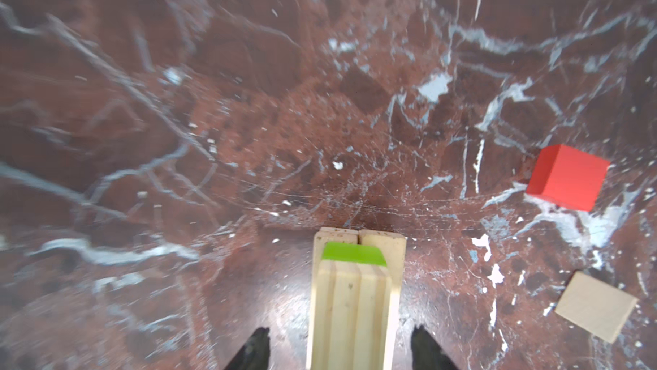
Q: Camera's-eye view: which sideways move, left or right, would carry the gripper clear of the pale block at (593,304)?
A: Left.
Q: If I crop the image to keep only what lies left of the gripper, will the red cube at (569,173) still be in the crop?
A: No.
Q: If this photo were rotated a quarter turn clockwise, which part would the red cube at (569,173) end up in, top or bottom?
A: Bottom.
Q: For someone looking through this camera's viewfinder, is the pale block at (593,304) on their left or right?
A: Right.
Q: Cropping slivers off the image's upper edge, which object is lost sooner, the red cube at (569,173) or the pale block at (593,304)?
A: The red cube.
